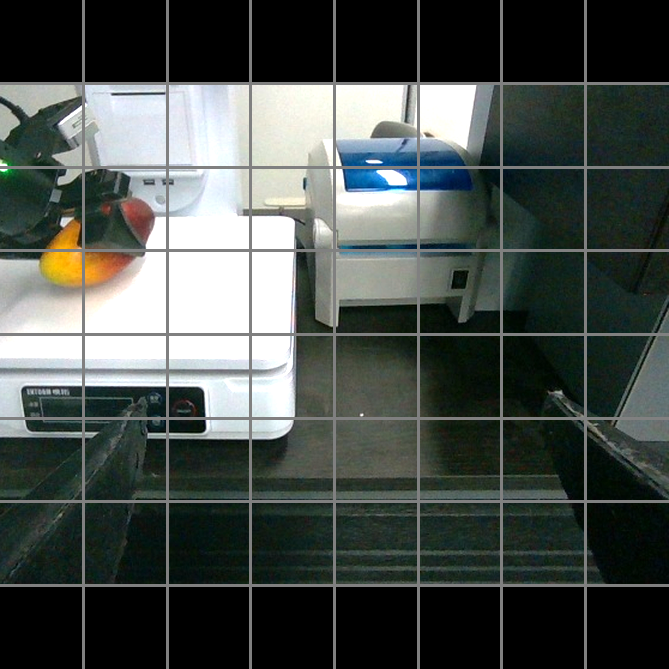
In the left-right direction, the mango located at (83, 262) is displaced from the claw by 0.178 meters left.
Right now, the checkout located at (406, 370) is 0.378 meters from the gripper tips.
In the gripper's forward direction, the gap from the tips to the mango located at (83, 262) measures 0.265 meters.
